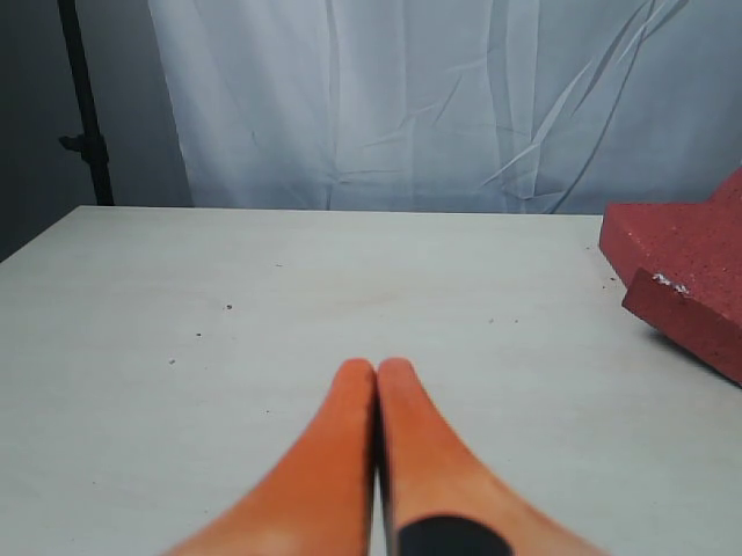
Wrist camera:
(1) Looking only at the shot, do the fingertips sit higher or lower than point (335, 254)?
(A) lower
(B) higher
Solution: (A)
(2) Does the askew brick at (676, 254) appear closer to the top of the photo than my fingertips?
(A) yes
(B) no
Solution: (A)
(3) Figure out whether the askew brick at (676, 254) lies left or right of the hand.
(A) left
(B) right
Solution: (B)
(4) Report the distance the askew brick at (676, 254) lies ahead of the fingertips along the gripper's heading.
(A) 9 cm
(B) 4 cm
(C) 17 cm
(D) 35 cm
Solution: (D)
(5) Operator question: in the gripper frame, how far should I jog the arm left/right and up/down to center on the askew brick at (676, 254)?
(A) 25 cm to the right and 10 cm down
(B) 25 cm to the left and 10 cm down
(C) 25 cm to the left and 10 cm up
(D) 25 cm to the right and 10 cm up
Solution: (A)
